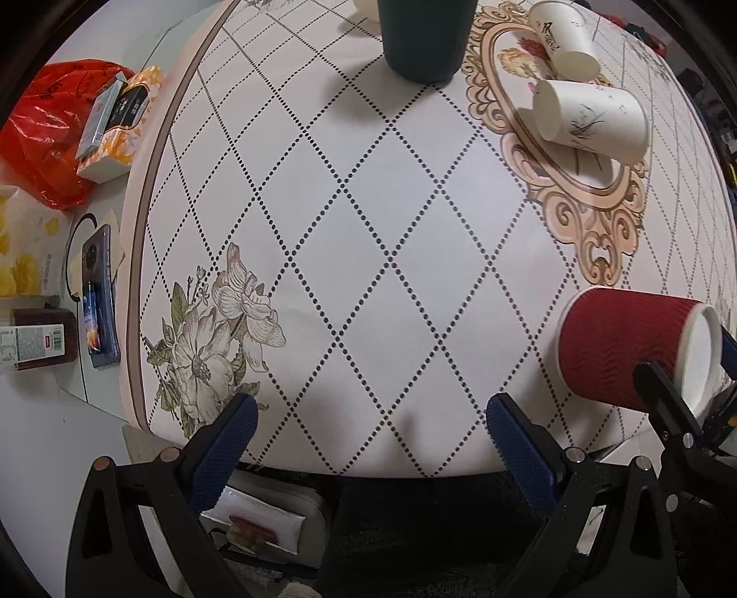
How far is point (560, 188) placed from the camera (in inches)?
6.64

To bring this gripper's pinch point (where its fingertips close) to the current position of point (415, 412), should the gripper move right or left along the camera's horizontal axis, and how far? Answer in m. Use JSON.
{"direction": "right", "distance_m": 0.031}

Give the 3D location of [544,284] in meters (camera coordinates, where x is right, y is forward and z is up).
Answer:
(0.123, 0.172, 0.020)

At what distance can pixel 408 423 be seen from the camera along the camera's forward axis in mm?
182

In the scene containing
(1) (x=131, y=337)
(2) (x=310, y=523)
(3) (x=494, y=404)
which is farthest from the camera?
(2) (x=310, y=523)

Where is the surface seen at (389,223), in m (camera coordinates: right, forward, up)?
(0.013, 0.181, 0.059)

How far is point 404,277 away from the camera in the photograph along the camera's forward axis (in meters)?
0.181

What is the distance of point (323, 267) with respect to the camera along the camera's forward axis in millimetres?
186

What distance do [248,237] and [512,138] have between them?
219 millimetres

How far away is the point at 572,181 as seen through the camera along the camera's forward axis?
16.7 cm

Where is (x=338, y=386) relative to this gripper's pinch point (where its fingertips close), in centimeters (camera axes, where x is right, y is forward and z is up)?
(-2.1, 5.6, -1.6)

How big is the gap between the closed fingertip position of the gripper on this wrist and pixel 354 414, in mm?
66

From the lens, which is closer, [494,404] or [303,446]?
[494,404]

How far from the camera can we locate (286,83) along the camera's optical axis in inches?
7.34

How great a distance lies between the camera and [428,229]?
179 mm

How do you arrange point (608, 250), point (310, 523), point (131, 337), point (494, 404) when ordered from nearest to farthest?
point (494, 404)
point (608, 250)
point (131, 337)
point (310, 523)

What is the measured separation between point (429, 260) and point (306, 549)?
0.714 meters

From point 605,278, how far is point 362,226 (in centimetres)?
19.6

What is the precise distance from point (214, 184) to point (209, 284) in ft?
0.282

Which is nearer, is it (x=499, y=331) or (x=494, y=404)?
(x=494, y=404)

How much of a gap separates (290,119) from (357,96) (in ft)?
0.191

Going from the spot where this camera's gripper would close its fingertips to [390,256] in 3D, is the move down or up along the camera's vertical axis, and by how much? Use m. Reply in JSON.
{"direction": "up", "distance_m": 0.071}

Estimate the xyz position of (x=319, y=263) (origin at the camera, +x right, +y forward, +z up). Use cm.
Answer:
(-3.4, 18.6, 3.3)

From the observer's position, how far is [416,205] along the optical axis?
180 mm

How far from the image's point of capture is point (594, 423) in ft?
0.550

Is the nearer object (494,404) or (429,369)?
(494,404)

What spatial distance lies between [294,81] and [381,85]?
0.081 m
